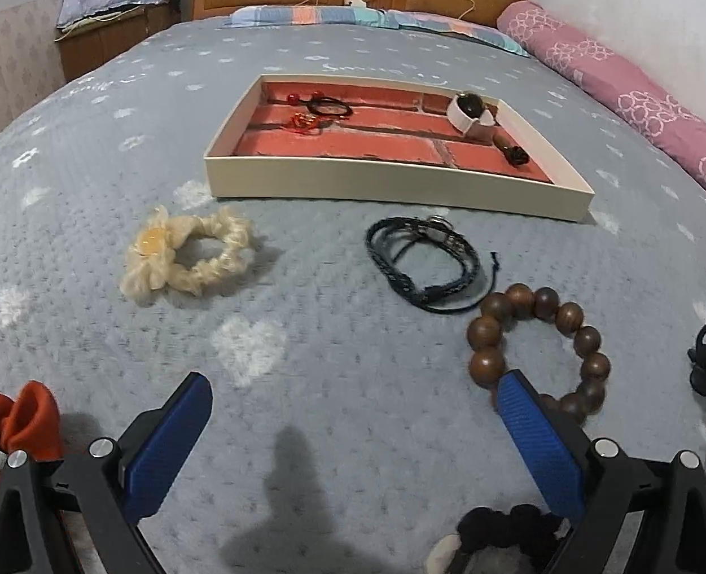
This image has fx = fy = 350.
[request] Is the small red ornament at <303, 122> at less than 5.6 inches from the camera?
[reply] No.
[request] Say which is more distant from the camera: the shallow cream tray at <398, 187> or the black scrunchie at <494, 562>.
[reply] The shallow cream tray.
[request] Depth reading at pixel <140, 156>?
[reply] 11.3 inches.
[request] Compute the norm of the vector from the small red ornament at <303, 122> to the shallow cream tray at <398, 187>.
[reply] 6.2 inches.
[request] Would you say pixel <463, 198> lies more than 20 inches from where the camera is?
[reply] No.
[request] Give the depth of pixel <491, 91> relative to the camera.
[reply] 22.2 inches.
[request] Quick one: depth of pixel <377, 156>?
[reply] 12.0 inches.
